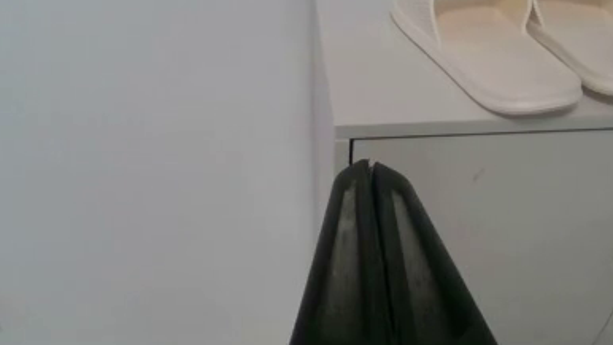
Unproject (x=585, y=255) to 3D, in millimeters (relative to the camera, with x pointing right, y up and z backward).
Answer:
(197, -59, -358)

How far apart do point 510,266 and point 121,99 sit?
0.415m

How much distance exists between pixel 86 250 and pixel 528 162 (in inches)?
22.55

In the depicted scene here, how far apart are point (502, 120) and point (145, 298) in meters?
0.608

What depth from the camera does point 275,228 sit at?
671 mm

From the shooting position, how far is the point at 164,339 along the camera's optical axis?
2.652 ft

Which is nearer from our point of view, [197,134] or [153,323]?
[197,134]

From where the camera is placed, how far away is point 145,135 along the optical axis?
22.93 inches

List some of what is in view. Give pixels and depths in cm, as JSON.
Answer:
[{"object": "cabinet", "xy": [523, 242], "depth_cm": 34.5}, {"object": "cream slippers", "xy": [537, 27], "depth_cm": 33.9}]

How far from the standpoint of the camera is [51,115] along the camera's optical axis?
0.563 meters

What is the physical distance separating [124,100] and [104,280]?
29.0cm

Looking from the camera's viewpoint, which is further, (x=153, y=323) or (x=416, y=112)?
(x=153, y=323)

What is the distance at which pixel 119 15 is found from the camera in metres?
0.506

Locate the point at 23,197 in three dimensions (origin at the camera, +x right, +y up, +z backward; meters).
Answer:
(-0.335, -0.031, -0.627)

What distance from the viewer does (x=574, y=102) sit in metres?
0.278

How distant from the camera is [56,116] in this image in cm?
56.5

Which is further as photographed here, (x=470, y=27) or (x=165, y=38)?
(x=165, y=38)

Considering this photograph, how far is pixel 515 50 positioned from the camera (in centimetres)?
31.7
